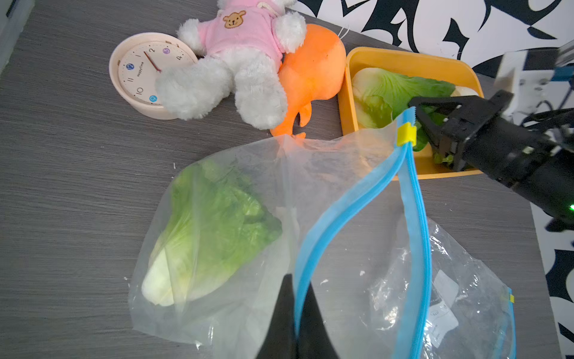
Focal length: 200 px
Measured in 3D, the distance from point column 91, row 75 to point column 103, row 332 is 34.5 cm.
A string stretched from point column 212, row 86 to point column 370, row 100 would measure 25.6 cm.
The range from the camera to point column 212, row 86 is 28.0 cm.
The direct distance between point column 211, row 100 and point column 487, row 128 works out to 34.8 cm.
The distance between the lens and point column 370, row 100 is 34.5 cm.
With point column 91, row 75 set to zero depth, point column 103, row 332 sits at -5.6 cm.
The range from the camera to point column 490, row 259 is 45.0 cm.
